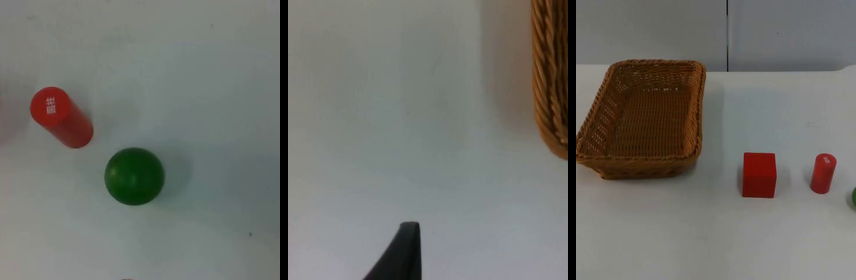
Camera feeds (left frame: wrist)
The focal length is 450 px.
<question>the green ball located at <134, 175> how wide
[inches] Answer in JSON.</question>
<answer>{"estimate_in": 1.7}</answer>
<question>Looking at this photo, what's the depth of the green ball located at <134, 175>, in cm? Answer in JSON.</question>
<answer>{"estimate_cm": 31.9}</answer>
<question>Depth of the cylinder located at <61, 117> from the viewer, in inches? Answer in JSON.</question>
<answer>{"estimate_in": 12.3}</answer>
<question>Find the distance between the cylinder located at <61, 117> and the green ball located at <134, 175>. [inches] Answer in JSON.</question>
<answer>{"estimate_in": 2.5}</answer>
